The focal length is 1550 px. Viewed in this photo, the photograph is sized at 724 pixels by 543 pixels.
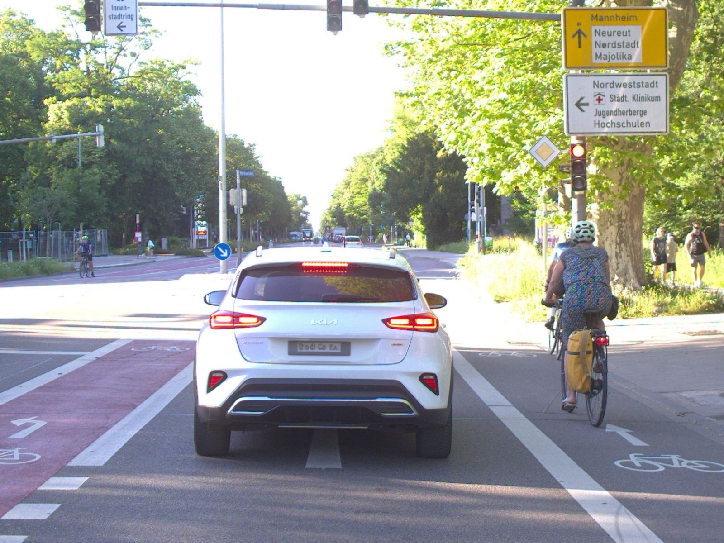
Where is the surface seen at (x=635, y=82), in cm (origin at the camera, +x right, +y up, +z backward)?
(466, 320, -2634)

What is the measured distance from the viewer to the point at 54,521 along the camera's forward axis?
8490mm

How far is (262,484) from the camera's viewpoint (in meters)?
9.91

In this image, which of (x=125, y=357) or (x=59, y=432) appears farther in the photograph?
(x=125, y=357)

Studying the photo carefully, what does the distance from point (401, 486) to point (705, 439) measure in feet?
12.3

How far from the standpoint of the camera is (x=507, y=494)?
9.61 metres

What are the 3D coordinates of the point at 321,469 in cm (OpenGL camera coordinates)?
(-28, -134, -1054)

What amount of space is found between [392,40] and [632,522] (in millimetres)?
22641

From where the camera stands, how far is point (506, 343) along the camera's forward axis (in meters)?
23.9

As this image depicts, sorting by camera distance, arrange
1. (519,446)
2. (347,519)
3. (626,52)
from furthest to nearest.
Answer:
(626,52), (519,446), (347,519)

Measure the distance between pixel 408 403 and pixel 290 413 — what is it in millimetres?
783

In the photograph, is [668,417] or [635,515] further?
[668,417]

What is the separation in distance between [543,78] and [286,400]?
18311mm

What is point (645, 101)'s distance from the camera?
86.6 feet

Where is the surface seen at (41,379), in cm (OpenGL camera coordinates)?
(-348, -117, -1688)

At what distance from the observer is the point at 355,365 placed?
405 inches

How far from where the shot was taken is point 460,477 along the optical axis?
10291 mm

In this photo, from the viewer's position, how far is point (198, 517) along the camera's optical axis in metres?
8.65

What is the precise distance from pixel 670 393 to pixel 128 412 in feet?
18.7

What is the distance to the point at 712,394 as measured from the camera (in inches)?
622

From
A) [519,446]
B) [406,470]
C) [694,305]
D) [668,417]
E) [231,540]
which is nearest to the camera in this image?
[231,540]

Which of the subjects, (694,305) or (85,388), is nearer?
(85,388)

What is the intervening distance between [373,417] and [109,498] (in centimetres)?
192
